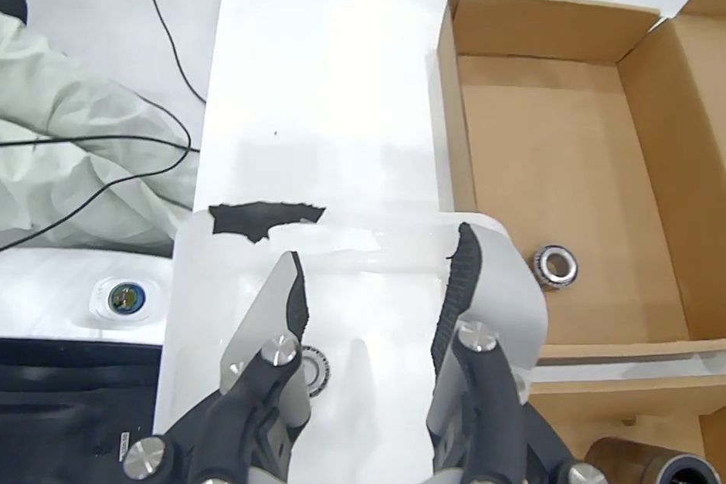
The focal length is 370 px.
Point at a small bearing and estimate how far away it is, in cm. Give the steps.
Location: (555, 269)
Edge pixels: (544, 246), (564, 286)
Size in pixels = sqrt((564 - 544)^2 + (286 - 246)^2) = 45 px
Physical size: about 3.6 cm
Distance from the camera = focal length * physical size / size in pixels = 370 * 3.6 / 45 = 29.6 cm
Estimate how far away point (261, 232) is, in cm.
23.1
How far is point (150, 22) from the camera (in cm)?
108.7
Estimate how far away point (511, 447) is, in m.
0.064
